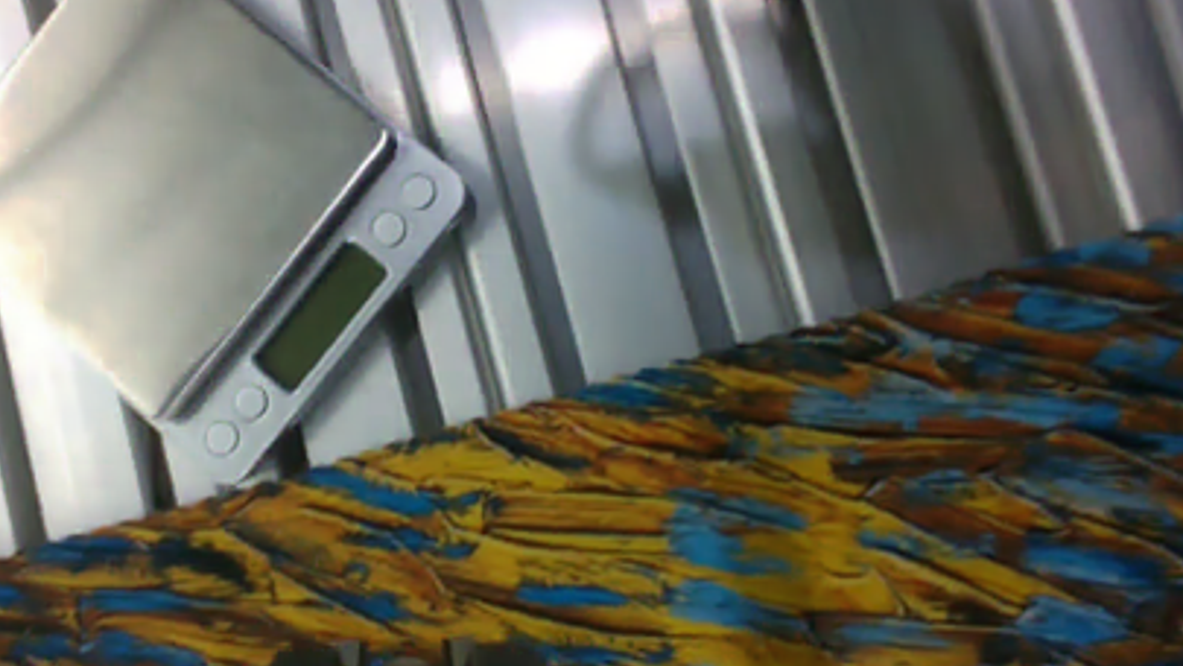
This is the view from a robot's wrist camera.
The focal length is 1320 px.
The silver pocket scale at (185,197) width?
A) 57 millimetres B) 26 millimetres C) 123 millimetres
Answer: C
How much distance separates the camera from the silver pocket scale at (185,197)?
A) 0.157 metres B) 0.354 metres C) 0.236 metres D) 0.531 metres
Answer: B
